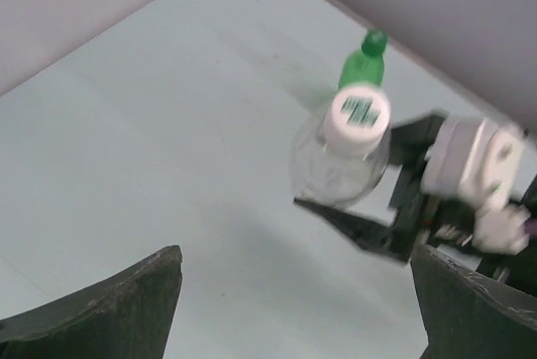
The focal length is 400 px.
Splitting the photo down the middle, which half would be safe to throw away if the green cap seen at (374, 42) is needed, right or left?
Left
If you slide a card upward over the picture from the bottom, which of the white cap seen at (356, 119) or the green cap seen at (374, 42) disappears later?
The green cap
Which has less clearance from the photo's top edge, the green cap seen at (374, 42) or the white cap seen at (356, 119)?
The green cap
